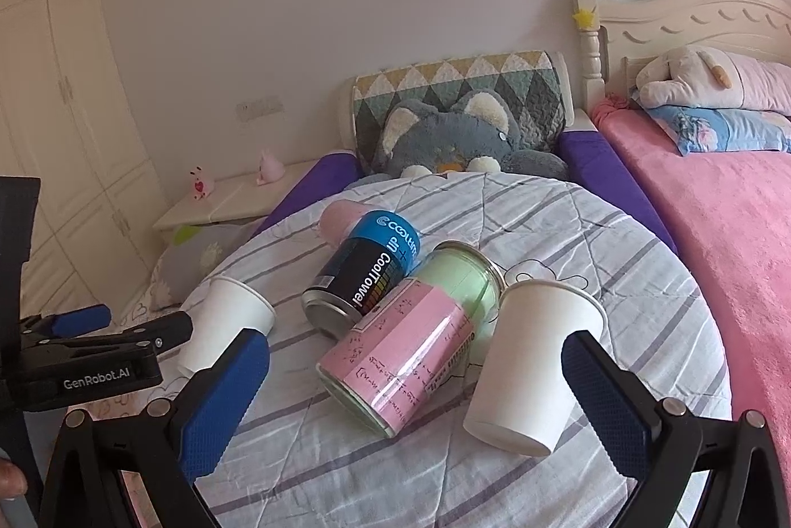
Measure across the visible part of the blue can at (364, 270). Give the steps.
Actual size ≈ 12.2 cm
Edges: (317, 329), (405, 220)
Size in the image = √((405 − 317)² + (329 − 220)²) = 140 px
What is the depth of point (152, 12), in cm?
109.0
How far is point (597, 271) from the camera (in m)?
0.278
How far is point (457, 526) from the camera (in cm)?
14.0
